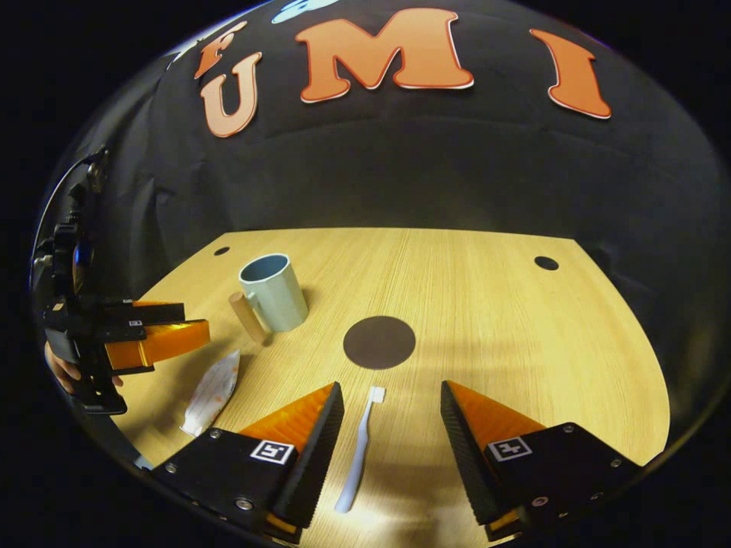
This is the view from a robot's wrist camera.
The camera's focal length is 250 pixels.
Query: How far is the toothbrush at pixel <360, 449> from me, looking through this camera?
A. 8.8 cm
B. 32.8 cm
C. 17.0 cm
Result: C
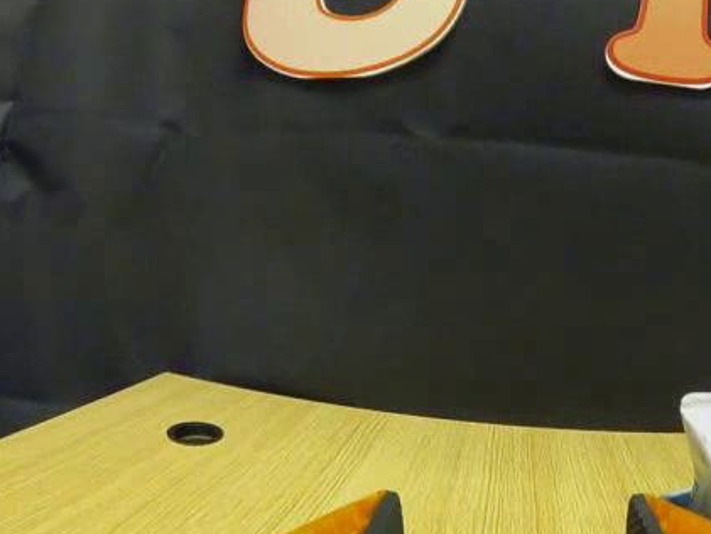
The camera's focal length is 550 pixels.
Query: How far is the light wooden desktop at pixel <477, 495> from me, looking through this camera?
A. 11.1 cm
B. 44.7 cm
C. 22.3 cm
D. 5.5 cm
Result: B
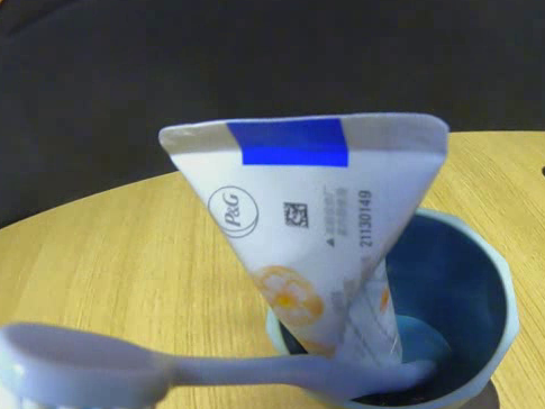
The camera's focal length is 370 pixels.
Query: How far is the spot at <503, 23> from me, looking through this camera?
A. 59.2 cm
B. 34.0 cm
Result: B
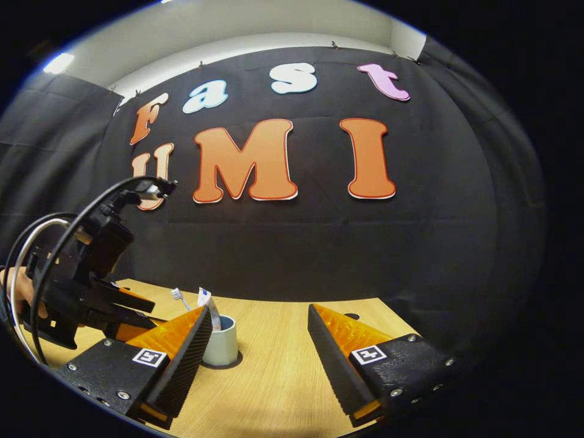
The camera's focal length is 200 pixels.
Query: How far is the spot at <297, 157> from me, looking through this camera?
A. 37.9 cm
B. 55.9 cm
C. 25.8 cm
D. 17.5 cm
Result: B
